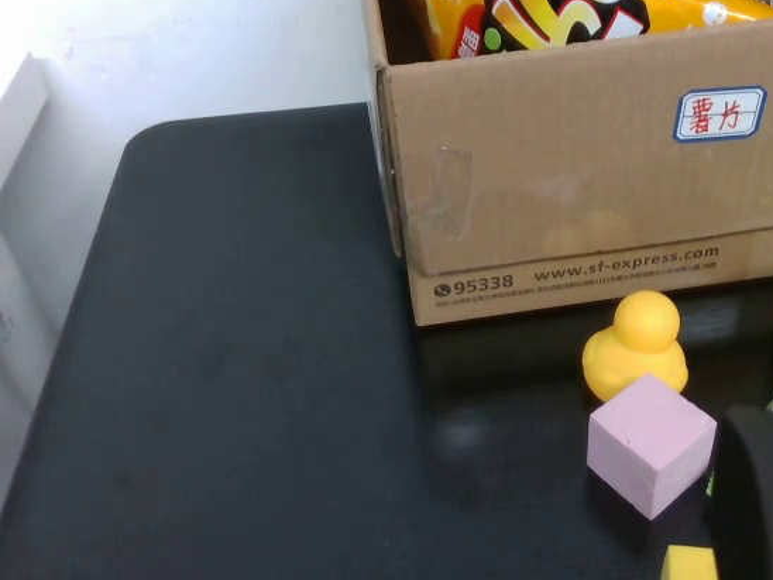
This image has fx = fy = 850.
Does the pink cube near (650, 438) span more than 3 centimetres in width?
yep
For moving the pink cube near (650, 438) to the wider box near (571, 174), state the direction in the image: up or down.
up
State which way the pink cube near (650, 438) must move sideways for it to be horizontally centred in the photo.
left
